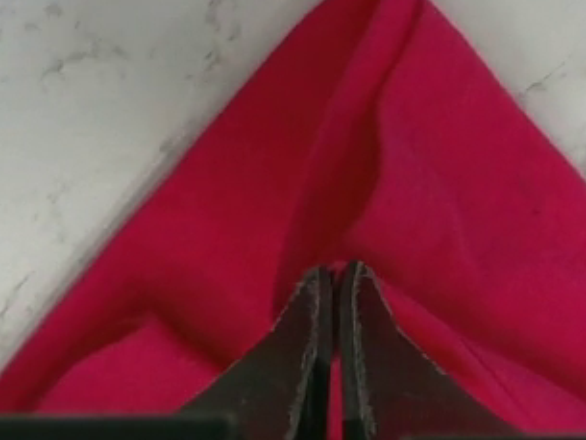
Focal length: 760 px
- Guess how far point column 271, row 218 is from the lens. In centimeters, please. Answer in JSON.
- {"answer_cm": 19.6}
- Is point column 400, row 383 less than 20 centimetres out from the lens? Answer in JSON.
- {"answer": true}
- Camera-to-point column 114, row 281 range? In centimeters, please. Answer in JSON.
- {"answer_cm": 19.2}
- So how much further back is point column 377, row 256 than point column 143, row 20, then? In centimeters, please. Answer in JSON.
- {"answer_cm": 3.7}
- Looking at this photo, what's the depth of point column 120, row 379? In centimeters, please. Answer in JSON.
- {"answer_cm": 19.6}
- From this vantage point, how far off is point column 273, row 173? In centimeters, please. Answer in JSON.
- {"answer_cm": 19.2}
